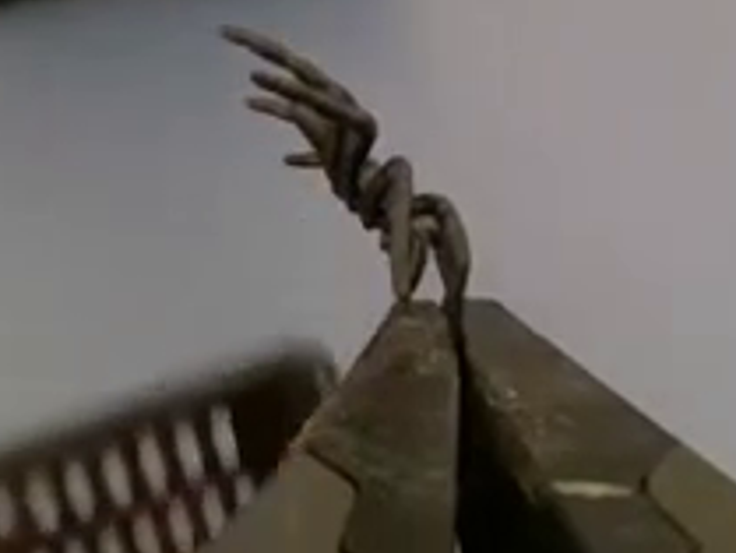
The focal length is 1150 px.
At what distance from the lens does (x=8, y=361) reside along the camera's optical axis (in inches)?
10.47

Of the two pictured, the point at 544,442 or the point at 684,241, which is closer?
the point at 544,442

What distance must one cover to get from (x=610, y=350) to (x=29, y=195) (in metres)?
0.149

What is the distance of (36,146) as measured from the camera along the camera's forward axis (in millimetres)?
297

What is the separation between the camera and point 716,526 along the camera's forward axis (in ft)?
0.218

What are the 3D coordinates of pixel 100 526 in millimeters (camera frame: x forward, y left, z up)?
(211, 49, -45)

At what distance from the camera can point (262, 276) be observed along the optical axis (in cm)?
27.4

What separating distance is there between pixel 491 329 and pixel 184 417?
0.114 meters

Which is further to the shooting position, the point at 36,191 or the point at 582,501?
the point at 36,191

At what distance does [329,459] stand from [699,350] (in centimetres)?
20.2

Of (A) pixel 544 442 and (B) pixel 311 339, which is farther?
(B) pixel 311 339

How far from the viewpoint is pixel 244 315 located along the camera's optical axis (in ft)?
0.884

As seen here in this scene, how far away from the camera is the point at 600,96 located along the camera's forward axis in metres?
0.298

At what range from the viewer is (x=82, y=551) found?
0.214 metres

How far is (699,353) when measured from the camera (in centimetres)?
25.9

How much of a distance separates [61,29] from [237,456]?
164 millimetres

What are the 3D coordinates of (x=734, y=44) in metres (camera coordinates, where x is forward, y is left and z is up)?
(0.306, -0.098, 0.063)

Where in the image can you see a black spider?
[343,149]
